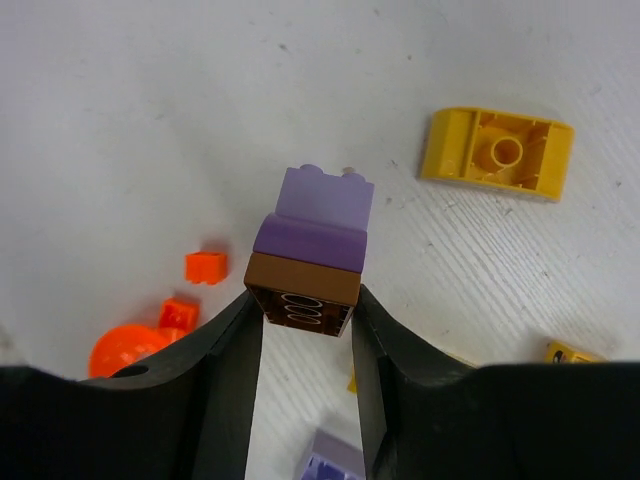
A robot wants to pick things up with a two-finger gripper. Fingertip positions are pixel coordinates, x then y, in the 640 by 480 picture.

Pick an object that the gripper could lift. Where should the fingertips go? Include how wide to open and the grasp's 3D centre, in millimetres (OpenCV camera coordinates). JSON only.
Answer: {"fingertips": [[175, 266], [247, 267]], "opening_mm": 39, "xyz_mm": [-57, 12, 202]}

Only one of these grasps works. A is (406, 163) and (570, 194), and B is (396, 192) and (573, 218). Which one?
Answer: A

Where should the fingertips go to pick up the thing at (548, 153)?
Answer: [[479, 214], [503, 98]]

